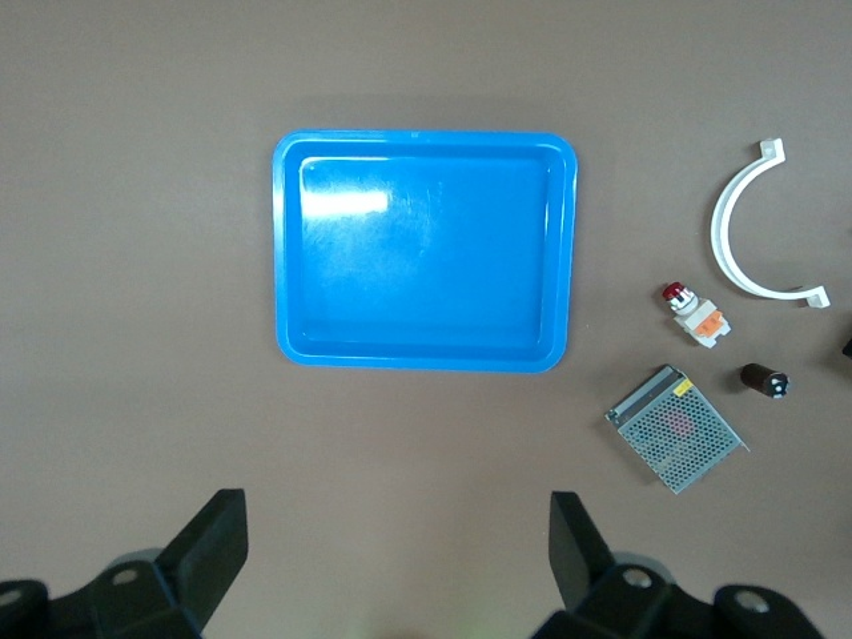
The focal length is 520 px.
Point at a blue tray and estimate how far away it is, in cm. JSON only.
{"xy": [424, 240], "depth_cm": 60.0}
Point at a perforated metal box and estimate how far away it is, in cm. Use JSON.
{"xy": [667, 420], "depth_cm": 58.9}
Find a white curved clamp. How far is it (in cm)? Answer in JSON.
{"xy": [770, 147], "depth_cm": 55.4}
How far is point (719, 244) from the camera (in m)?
0.578
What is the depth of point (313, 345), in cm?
61.2
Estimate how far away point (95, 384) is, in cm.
64.3
